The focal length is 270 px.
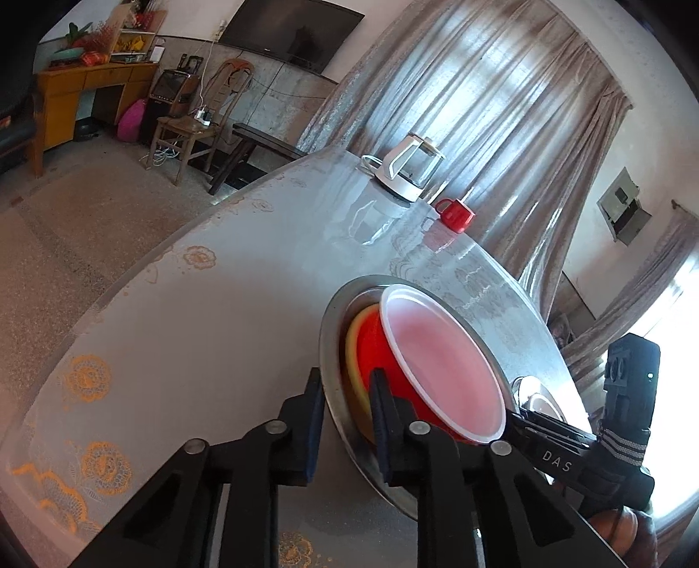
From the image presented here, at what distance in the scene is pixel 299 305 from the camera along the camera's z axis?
20.1cm

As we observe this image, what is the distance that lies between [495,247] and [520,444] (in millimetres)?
1981

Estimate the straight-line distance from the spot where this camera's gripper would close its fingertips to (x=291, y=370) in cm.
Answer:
4.5

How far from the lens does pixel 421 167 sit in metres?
0.603

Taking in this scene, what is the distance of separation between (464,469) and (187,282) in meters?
0.180

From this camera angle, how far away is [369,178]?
62.4 cm

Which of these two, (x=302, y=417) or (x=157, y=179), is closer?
(x=302, y=417)

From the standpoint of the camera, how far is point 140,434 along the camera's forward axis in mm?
85

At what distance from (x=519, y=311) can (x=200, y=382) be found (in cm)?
75.9

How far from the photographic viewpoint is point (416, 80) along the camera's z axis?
1.270 metres

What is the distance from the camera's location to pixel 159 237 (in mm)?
1123

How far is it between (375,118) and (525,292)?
1.476 meters

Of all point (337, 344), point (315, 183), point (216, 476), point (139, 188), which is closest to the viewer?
point (216, 476)

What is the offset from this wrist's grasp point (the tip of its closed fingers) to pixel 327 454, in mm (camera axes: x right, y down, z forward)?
(-11, 48, 3)

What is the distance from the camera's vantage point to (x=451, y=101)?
131.2 centimetres

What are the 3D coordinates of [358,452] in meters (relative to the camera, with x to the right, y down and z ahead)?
(0.005, 0.059, 0.096)

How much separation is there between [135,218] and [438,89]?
2.035m

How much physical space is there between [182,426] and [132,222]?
153.7cm

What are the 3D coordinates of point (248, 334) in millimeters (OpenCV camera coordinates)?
(-61, 18, 159)

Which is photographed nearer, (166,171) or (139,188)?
(139,188)

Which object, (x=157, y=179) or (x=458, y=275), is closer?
(x=458, y=275)

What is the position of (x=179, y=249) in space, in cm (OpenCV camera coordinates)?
(-12.4, -4.1, 16.7)

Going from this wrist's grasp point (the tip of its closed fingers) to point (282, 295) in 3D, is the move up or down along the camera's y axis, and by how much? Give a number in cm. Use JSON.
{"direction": "up", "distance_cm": 4.2}

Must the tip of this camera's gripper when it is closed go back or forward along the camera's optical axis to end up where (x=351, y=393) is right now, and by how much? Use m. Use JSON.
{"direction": "back", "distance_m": 0.019}

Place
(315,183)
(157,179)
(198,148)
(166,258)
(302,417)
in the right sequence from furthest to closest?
(198,148) → (157,179) → (315,183) → (166,258) → (302,417)

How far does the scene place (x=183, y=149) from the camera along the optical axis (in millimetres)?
1411

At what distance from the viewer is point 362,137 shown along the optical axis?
161.7 centimetres
